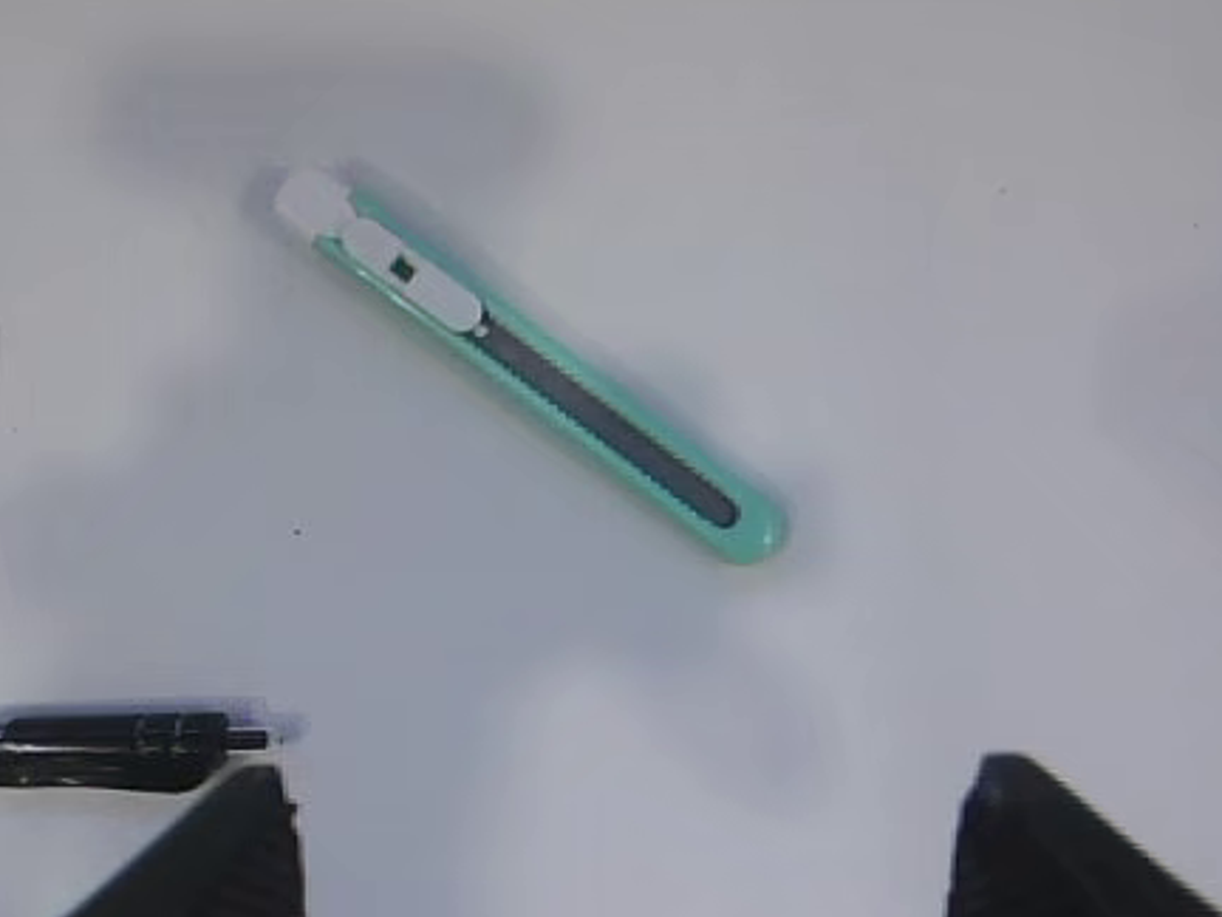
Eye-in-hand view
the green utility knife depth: 291 millimeters
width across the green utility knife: 15 millimeters
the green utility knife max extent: 129 millimeters
